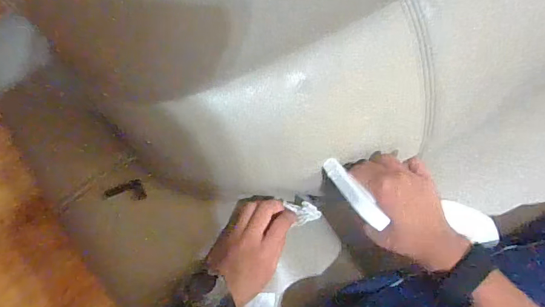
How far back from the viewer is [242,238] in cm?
44.7

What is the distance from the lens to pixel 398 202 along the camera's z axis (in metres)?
0.413

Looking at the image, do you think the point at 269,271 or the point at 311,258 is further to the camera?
the point at 311,258

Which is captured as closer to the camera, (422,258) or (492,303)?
(492,303)

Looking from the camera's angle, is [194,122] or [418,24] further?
[194,122]

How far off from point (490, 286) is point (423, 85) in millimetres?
215

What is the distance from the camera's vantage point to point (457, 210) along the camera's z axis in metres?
0.592

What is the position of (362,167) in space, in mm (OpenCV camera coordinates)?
(96, 15, 449)

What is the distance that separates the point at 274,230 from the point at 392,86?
0.669ft

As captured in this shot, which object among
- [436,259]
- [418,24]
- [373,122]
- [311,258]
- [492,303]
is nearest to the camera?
[492,303]

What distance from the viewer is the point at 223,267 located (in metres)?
0.442

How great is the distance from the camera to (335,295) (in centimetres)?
47.9

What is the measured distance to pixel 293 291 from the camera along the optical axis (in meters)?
0.484

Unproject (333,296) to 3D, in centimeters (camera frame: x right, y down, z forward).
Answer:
(7.0, 16.4, 47.8)

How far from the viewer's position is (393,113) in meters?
0.472

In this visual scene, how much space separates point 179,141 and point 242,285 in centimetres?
18.5

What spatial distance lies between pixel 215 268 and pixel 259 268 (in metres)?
0.046

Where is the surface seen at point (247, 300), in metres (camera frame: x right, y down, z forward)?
(-0.028, 0.161, 0.459)

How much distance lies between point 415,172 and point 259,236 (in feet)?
0.591

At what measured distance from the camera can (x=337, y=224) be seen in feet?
1.963

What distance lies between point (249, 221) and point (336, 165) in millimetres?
112

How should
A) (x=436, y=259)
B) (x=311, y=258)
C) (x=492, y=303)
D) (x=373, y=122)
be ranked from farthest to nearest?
(x=311, y=258), (x=373, y=122), (x=436, y=259), (x=492, y=303)

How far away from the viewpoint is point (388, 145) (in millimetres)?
484
